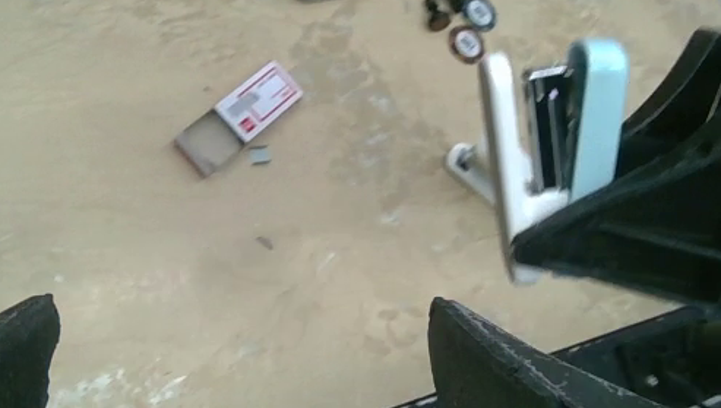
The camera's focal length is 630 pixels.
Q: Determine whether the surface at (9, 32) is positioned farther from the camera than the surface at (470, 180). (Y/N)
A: N.
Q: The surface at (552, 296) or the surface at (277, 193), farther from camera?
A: The surface at (552, 296).
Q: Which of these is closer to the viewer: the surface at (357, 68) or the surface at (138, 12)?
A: The surface at (138, 12).
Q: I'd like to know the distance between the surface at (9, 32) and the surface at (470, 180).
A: About 38.4 cm.
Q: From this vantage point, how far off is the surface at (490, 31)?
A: About 63.2 cm.
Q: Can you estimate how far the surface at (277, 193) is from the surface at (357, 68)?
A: About 14.1 cm.
